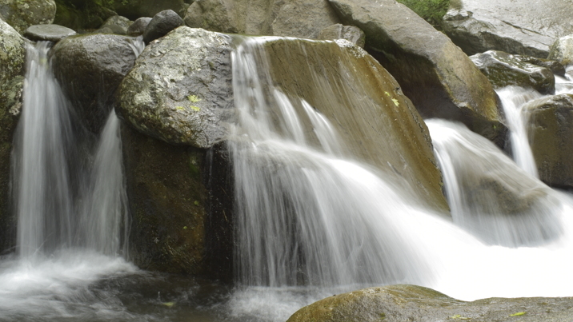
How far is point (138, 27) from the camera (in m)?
8.242
